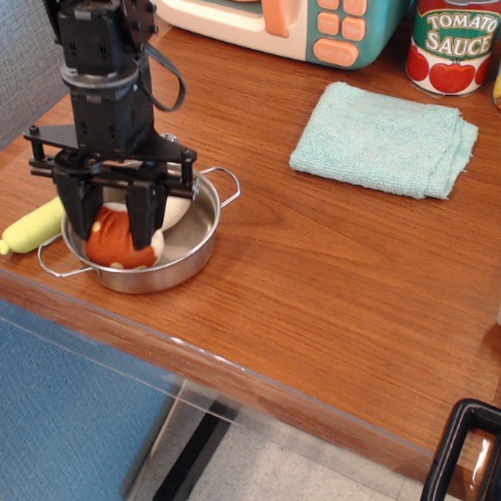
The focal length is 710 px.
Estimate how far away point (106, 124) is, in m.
0.385
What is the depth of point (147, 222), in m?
0.414
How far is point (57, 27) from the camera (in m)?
0.367
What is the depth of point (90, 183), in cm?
43.0
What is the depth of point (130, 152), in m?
0.396
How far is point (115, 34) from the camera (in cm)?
35.8
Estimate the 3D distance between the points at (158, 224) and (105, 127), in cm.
8.0
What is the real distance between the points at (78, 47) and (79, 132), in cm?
5.1
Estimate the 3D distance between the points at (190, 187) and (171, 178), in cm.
1.3
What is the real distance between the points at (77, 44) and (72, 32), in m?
0.007
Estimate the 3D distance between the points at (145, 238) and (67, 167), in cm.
6.1
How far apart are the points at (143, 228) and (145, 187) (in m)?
0.030
